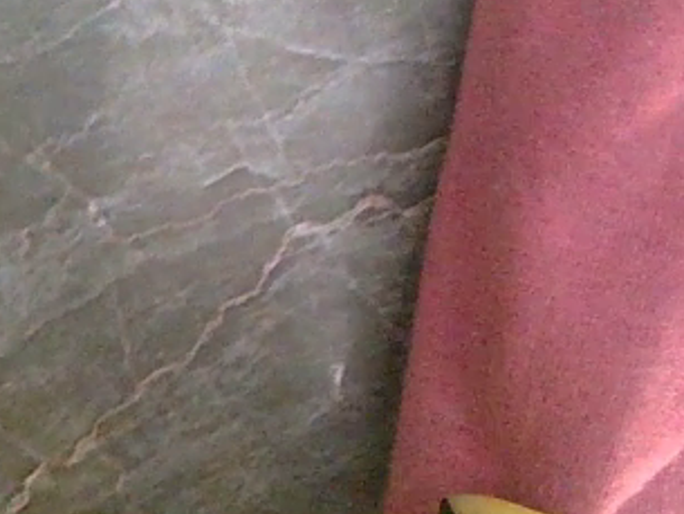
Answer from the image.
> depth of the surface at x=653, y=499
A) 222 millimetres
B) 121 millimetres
B
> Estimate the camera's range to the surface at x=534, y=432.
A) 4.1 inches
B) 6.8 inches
A
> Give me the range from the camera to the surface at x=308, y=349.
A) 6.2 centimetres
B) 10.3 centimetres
B
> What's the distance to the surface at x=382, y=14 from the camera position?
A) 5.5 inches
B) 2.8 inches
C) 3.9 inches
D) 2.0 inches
C
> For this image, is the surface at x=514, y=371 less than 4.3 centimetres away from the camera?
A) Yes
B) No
B
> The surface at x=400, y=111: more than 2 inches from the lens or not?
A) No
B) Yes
B
